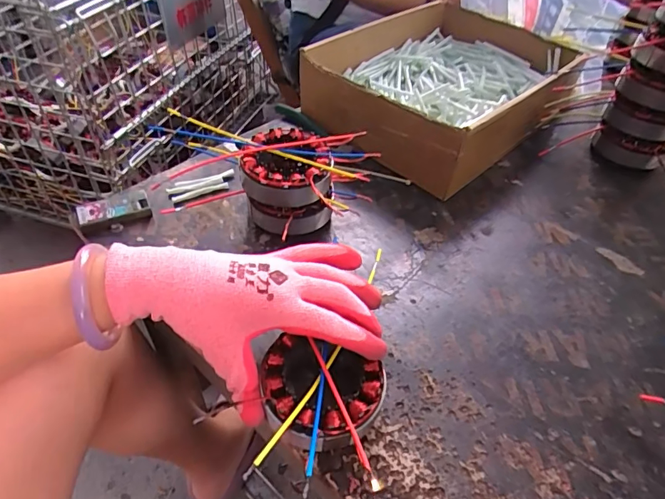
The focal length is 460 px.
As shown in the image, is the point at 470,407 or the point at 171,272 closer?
the point at 171,272

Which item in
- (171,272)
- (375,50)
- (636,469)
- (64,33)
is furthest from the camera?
(64,33)

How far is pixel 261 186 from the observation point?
0.41 metres

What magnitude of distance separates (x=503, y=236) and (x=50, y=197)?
1.02m

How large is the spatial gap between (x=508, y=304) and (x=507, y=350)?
51 millimetres

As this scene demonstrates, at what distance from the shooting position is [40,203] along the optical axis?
3.547ft

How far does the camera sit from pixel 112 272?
27.9 centimetres

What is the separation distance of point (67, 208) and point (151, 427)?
31.67 inches

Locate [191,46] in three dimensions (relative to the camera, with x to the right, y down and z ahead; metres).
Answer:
(-0.397, -0.573, 1.282)

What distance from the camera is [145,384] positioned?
434mm

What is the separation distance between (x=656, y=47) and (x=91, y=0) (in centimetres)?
82.4

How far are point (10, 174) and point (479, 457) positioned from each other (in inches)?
45.71

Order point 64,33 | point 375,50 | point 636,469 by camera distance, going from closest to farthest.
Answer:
point 636,469 < point 375,50 < point 64,33

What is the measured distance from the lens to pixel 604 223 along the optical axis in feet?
1.67

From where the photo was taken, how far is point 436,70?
0.64 metres

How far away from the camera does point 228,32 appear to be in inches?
50.19

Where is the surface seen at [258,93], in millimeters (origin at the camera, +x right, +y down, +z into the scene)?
(-241, -505, 1475)

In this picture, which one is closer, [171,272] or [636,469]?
[171,272]

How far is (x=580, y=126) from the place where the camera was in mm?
633

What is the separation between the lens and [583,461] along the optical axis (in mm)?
324

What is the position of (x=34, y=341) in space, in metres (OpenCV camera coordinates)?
(-0.180, 0.056, 0.277)

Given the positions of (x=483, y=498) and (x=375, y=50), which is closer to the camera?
(x=483, y=498)

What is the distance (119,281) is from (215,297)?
58mm
